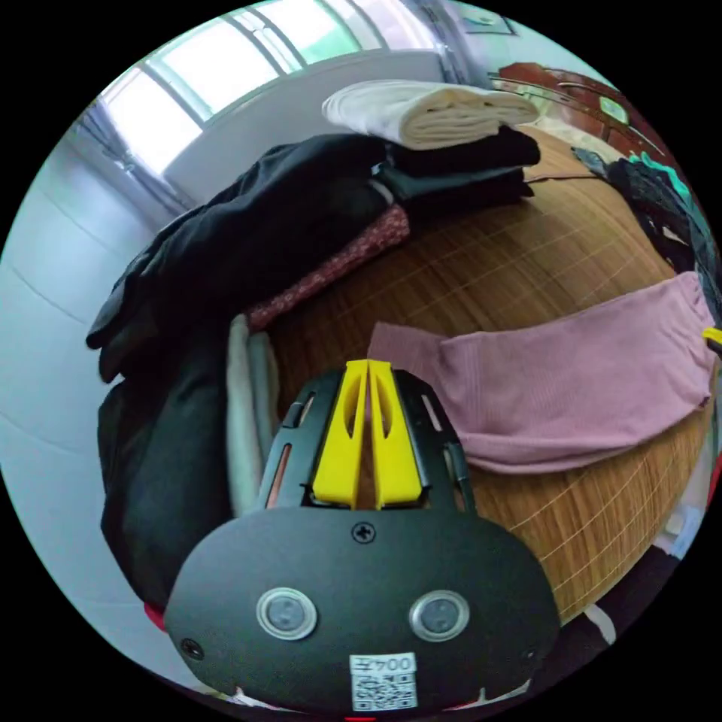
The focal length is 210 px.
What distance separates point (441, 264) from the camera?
0.460 meters.
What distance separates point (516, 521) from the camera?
0.253 meters.
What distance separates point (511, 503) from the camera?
0.268 meters.
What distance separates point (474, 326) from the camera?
0.391 meters.
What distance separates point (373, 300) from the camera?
0.489 meters.
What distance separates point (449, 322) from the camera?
0.411 meters.
